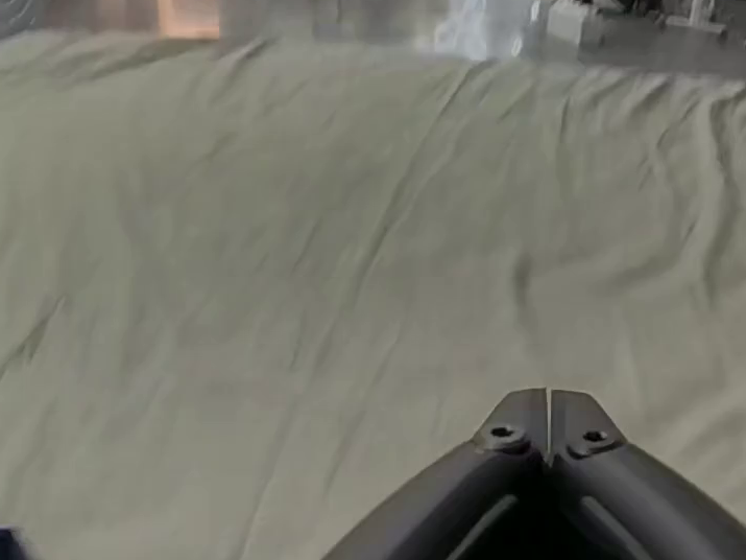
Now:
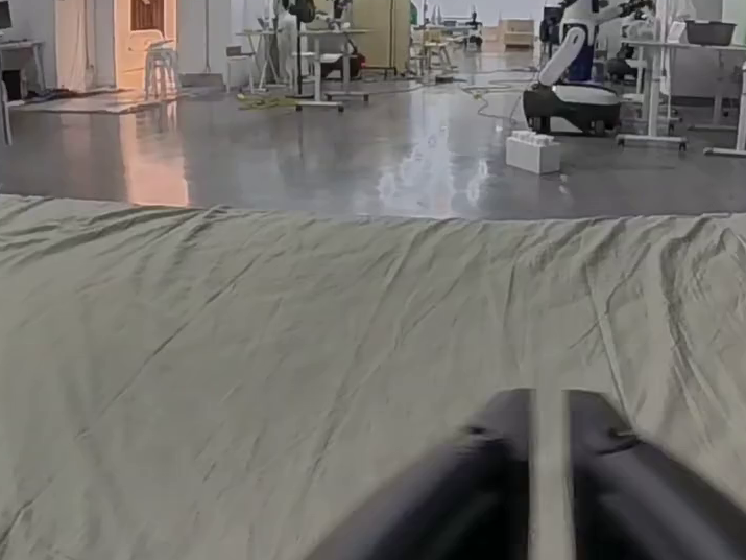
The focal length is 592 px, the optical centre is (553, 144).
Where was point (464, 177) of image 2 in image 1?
[501, 43]
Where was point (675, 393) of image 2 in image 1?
[724, 224]
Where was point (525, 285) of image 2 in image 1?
[578, 118]
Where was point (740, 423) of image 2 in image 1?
out of view
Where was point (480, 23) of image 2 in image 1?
out of view
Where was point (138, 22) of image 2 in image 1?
out of view
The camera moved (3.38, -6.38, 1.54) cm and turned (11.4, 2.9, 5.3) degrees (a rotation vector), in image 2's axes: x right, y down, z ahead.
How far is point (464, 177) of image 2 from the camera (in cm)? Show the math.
Match in image 1: (501, 43)
Lens distortion: small
With the camera's turn undone = (501, 43) rotated by (-11.4, -2.9, -5.3) degrees = (468, 168)
Parallax in y = 168 - 177 = -9 px, too small to triangulate
Estimated depth ~ 323.2 cm
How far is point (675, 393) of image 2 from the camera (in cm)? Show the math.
Match in image 1: (724, 224)
Lens distortion: too large to triangulate
Estimated depth ~ 52.1 cm
